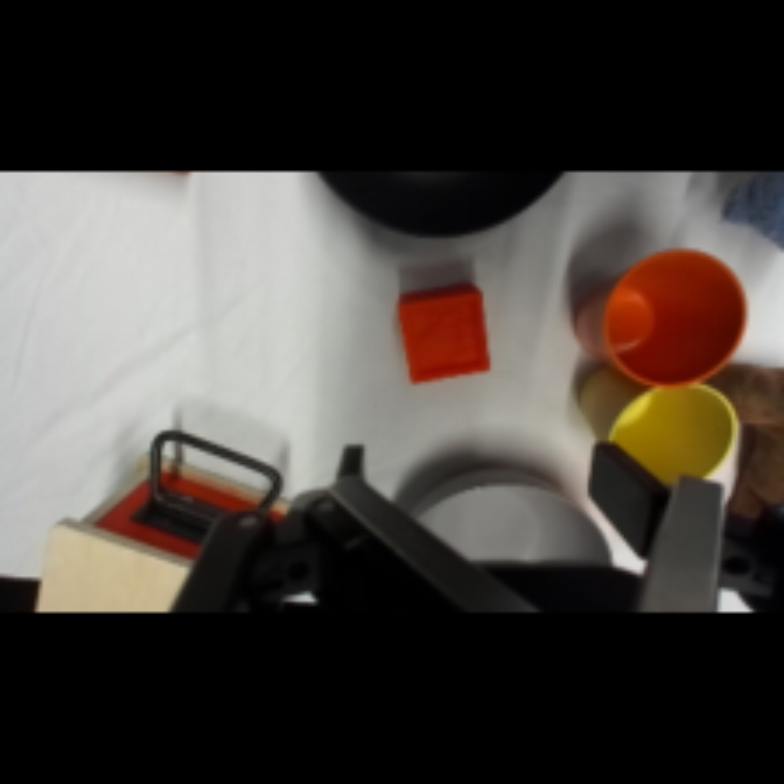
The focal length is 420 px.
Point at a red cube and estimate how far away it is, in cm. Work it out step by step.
Location: (446, 330)
Edges: (438, 293), (453, 376)
Size in pixels = √((453 - 438)² + (376 - 293)²) = 84 px
True size ≈ 5.8 cm
Depth = focal length × true size / size in pixels = 420 × 5.8 / 84 = 29.0 cm
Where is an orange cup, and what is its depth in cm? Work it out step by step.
Location: (680, 316)
Edges: (621, 368), (723, 267)
Size in pixels = √((723 - 621)² + (368 - 267)²) = 144 px
True size ≈ 9.1 cm
Depth = focal length × true size / size in pixels = 420 × 9.1 / 144 = 26.5 cm
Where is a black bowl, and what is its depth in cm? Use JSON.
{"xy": [411, 201], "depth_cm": 29.0}
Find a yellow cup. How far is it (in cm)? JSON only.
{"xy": [691, 432], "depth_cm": 30.5}
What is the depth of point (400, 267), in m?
0.323
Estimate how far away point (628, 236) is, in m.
0.311
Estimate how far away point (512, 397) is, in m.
0.355
